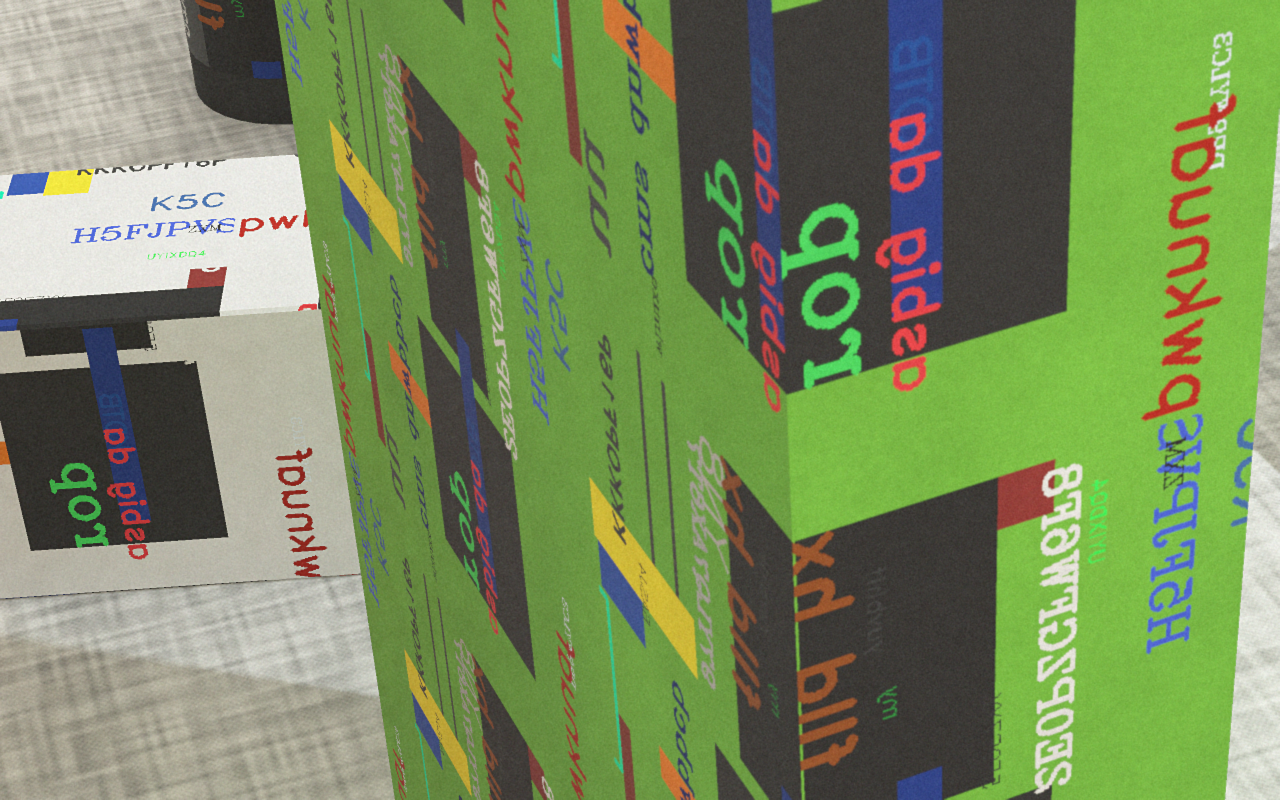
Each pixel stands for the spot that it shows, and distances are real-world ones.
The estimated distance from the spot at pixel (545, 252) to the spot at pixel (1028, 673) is 8.0 centimetres.
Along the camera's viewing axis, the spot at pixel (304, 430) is 59.8 centimetres out.
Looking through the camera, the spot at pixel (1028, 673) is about 31.2 centimetres away.
